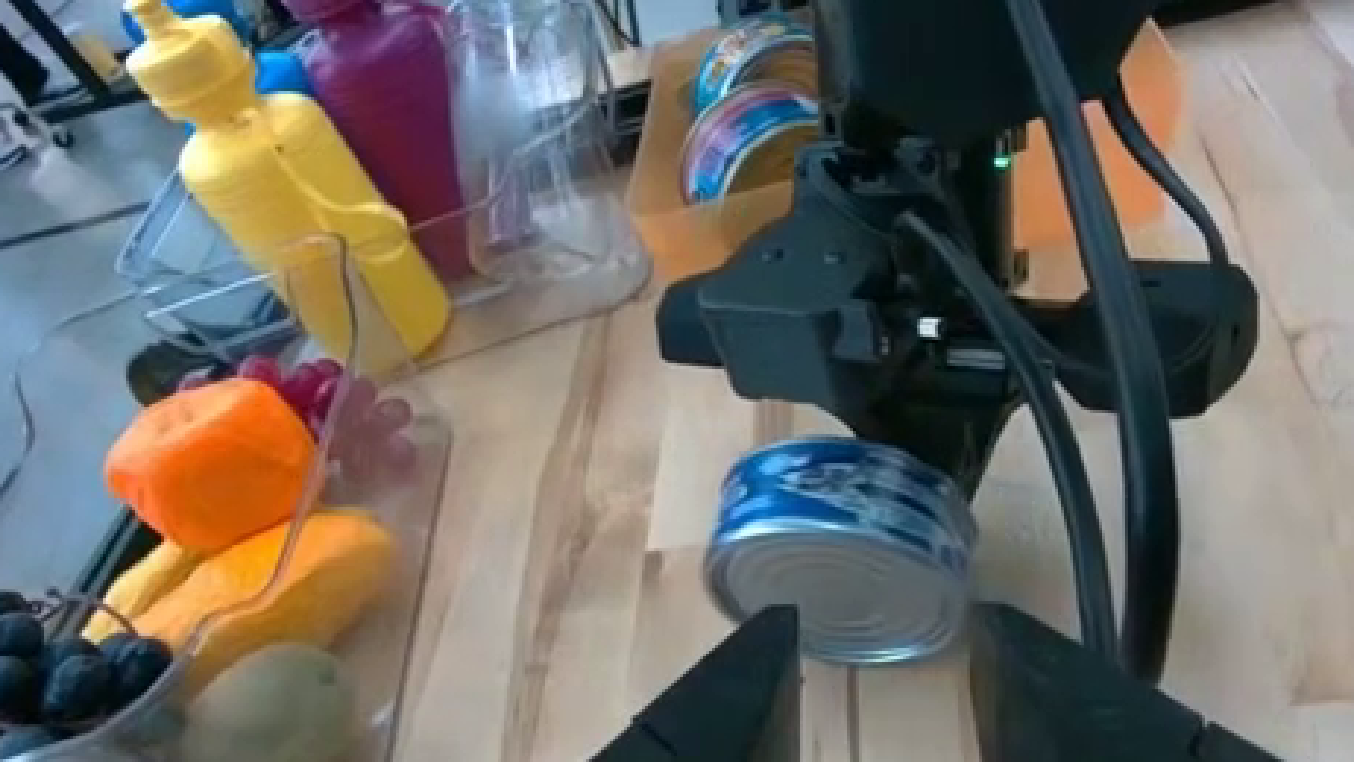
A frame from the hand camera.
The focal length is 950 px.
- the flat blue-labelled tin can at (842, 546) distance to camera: 26.8 centimeters
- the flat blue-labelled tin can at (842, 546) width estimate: 7.7 centimeters
